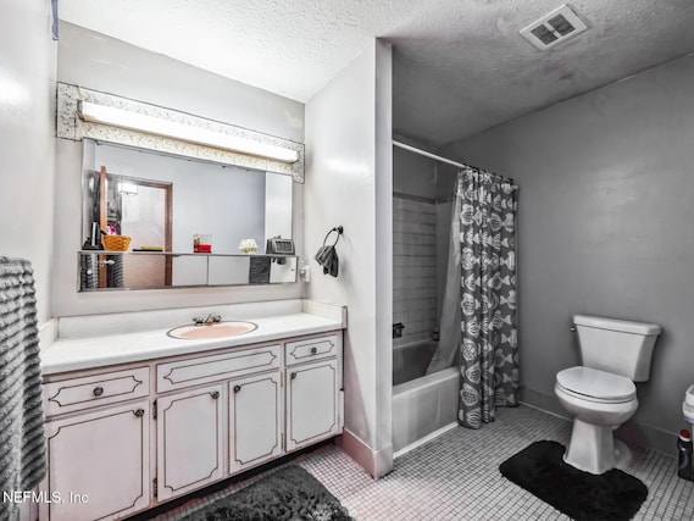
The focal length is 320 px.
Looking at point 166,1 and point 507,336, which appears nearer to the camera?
point 166,1

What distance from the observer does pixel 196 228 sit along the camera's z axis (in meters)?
2.02

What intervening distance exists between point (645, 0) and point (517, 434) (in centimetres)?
258

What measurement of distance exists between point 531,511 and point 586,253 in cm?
176

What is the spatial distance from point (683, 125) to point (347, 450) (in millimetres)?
2900

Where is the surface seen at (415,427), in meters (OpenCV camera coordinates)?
(0.45, 1.11, 2.11)

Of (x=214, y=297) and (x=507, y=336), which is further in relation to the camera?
(x=507, y=336)

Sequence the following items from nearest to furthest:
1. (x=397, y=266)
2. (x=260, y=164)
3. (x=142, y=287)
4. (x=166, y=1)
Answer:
(x=166, y=1) < (x=142, y=287) < (x=260, y=164) < (x=397, y=266)

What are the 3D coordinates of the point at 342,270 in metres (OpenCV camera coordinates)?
(-0.03, 0.06, 2.07)

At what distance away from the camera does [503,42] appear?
1.87 meters

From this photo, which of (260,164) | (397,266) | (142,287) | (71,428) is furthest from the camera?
(397,266)

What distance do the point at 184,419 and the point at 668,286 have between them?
2.89m

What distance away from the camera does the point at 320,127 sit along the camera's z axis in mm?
2305

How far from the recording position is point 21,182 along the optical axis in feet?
3.93

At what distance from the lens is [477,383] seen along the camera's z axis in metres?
2.30

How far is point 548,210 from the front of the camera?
2.58 metres

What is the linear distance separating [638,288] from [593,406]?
93 centimetres

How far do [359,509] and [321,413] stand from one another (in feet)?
1.69

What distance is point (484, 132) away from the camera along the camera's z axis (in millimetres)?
3025

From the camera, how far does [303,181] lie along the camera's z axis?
8.13 feet

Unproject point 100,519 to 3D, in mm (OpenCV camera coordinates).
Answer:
(-1023, 1074, 1307)

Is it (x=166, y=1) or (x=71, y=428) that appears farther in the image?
(x=166, y=1)

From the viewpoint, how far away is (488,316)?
2450mm
